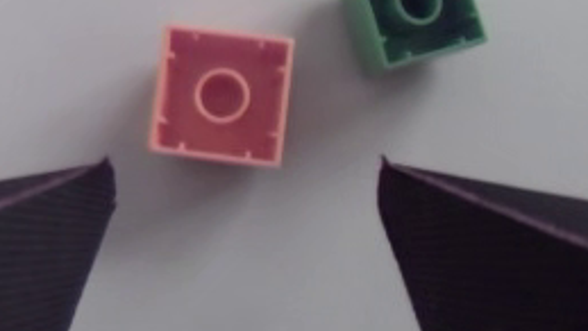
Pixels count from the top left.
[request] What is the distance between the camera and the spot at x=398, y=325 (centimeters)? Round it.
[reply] Around 15 centimeters.
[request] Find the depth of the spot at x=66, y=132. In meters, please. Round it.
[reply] Estimated at 0.14 meters.
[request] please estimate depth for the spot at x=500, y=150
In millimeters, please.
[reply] Estimated at 153 millimeters.
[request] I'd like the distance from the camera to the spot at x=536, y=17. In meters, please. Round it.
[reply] 0.15 meters or so.
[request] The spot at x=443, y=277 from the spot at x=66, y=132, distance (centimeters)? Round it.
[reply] approx 11 centimeters
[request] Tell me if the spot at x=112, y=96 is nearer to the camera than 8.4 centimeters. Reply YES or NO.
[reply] NO
